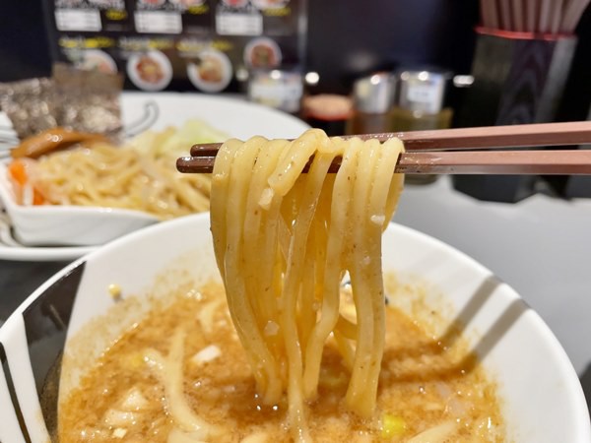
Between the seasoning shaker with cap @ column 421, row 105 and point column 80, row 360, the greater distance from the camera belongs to the seasoning shaker with cap @ column 421, row 105.
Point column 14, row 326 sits 409 mm from the camera.
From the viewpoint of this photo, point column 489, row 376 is 445 mm away.
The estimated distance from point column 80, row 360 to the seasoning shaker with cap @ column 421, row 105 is 353 mm.
